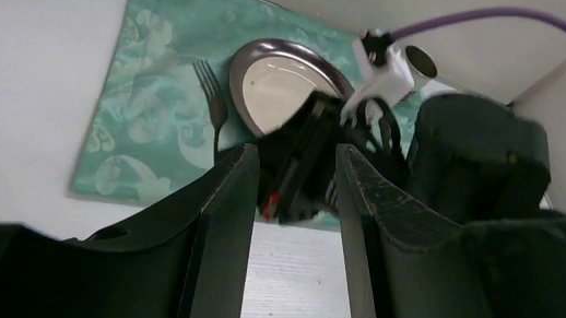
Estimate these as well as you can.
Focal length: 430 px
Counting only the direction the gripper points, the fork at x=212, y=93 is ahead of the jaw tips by 11.0 in.
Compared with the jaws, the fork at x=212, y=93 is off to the left.
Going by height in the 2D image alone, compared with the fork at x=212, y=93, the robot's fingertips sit lower.
